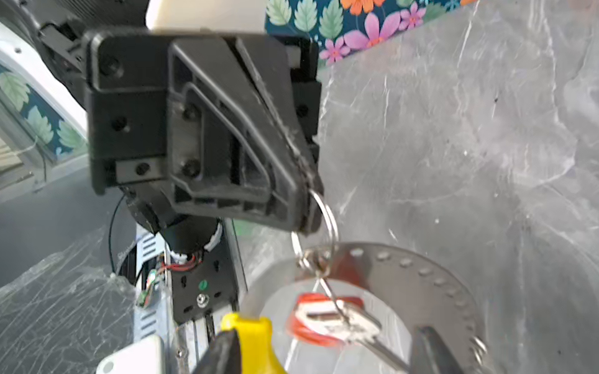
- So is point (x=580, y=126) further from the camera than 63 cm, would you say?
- No.
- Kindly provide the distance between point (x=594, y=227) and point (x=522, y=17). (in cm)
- 41 cm.
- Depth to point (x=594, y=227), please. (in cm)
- 42 cm.
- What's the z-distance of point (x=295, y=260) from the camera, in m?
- 0.13 m.
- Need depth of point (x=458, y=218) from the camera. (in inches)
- 18 in.
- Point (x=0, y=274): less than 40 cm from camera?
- No.
